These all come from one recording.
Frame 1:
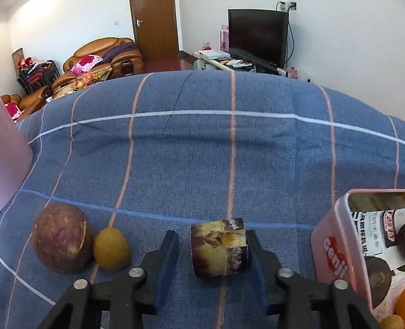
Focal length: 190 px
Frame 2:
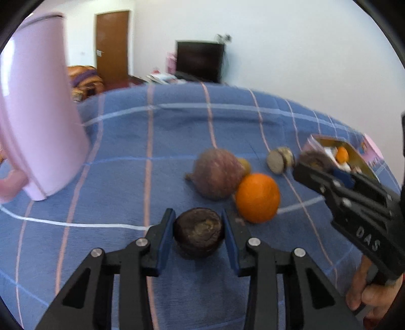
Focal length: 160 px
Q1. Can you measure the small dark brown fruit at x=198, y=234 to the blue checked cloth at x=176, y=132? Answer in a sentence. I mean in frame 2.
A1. Between the small dark brown fruit at x=198, y=234 and the blue checked cloth at x=176, y=132, the distance is 158 mm.

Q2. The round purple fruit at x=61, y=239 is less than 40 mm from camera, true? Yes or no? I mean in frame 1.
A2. no

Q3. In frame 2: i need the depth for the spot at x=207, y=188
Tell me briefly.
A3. The camera depth at the spot at x=207, y=188 is 135 mm.

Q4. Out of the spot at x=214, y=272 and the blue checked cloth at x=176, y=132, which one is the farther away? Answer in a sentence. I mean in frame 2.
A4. When the spot at x=214, y=272 and the blue checked cloth at x=176, y=132 are compared by camera distance, the farther is the blue checked cloth at x=176, y=132.

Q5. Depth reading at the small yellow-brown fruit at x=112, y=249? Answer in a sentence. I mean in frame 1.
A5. The small yellow-brown fruit at x=112, y=249 has a depth from the camera of 100 mm.

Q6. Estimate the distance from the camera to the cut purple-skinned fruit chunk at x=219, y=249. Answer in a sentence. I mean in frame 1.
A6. From where the picture was taken, the cut purple-skinned fruit chunk at x=219, y=249 is about 90 mm away.

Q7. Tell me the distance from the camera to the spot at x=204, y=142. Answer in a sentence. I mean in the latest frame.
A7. From the lens, the spot at x=204, y=142 is about 217 mm away.

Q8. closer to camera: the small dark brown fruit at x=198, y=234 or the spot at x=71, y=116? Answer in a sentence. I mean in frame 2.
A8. Between the small dark brown fruit at x=198, y=234 and the spot at x=71, y=116, the lens is nearest to the small dark brown fruit at x=198, y=234.

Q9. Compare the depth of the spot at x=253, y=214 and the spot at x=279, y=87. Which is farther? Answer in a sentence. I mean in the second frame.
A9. Between the spot at x=253, y=214 and the spot at x=279, y=87, the one lying at greater depth is the spot at x=279, y=87.

